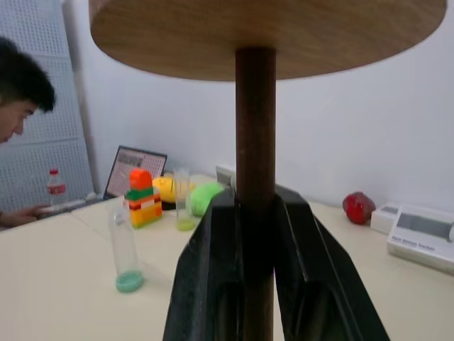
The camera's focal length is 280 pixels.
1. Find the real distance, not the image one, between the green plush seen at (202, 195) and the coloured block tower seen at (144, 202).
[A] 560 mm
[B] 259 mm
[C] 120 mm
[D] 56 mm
C
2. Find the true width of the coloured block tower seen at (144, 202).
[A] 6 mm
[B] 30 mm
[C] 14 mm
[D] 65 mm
D
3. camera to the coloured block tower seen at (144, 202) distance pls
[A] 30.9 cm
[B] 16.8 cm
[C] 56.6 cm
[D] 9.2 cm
C
